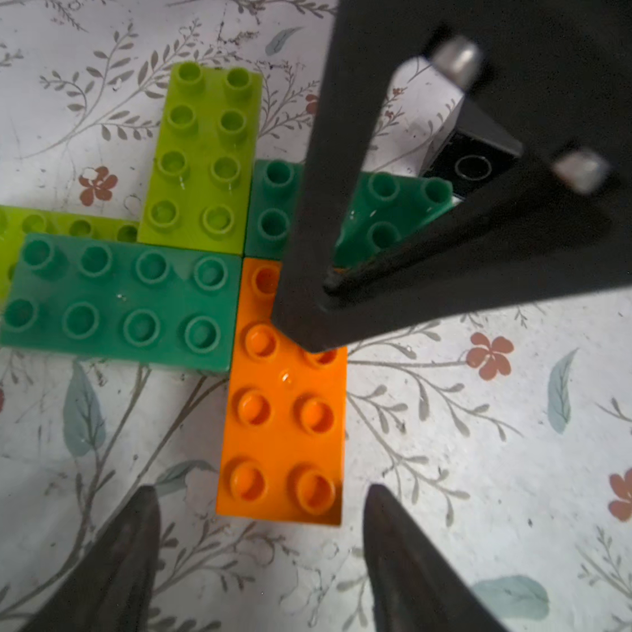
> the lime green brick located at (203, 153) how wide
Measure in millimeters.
31 millimeters
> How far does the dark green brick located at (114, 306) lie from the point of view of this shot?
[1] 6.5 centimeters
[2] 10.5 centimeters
[2] 10.5 centimeters
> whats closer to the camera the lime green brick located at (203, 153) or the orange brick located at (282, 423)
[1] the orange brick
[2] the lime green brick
[1] the orange brick
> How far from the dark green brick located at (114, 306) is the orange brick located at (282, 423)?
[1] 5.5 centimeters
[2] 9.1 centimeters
[1] 5.5 centimeters
